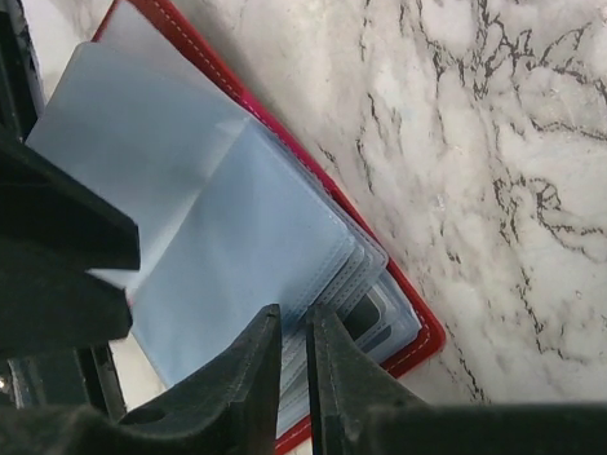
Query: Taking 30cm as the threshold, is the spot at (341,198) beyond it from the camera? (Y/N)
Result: N.
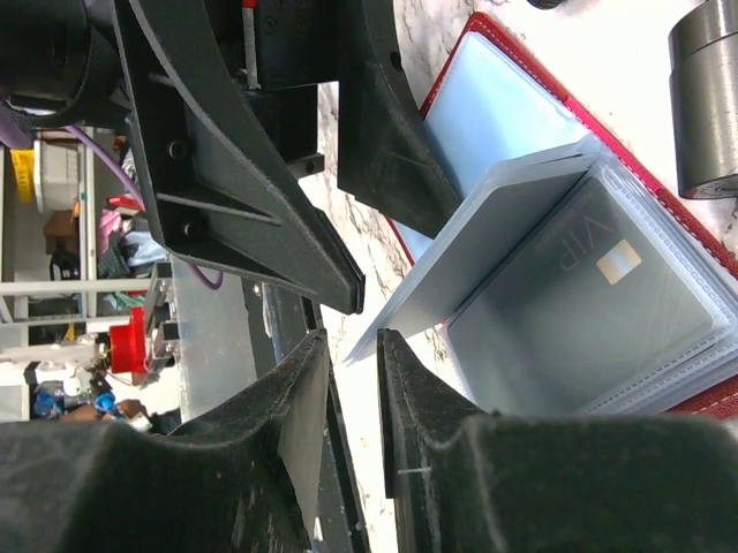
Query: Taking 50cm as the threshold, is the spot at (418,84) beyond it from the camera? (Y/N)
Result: N.
